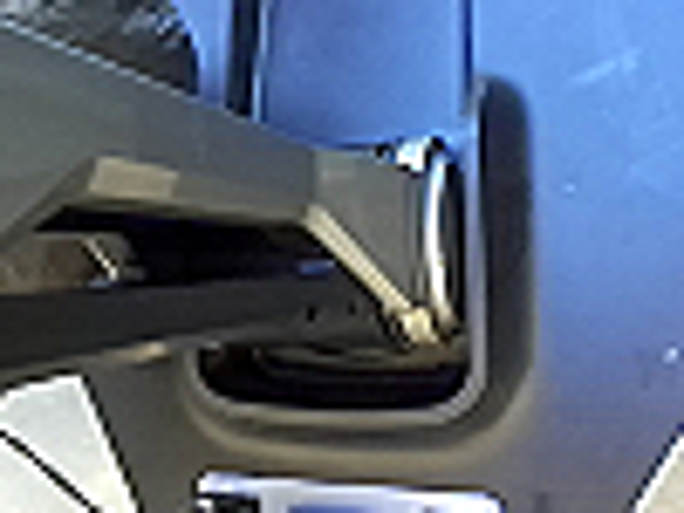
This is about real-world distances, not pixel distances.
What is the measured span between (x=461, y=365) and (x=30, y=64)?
0.920 feet

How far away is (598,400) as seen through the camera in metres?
0.342

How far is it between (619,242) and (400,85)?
0.607 ft

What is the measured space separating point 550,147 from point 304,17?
0.234 meters

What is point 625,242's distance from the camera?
1.136 ft

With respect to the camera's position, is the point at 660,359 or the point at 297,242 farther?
the point at 660,359

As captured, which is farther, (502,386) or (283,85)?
(283,85)

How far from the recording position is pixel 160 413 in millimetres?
455

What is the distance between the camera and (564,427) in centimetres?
34.6

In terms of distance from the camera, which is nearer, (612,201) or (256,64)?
(612,201)

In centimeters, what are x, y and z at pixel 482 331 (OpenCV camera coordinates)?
(7.7, 4.2, 33.4)

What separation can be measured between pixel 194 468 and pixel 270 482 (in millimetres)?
77

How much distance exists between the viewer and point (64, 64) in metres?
0.136

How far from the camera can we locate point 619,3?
36.8 cm

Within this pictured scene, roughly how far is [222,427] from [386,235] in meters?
0.222

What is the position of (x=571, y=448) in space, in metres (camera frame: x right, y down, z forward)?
(0.132, 0.111, 0.344)

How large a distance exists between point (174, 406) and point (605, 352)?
0.965 ft

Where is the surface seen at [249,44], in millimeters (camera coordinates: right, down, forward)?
(-73, -170, 512)

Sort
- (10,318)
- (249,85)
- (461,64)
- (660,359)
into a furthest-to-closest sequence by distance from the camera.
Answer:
(249,85), (461,64), (660,359), (10,318)

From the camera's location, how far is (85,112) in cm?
14.0

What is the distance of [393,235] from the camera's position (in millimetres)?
286

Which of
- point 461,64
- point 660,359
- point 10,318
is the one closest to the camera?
point 10,318

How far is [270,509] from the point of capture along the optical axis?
0.388 metres
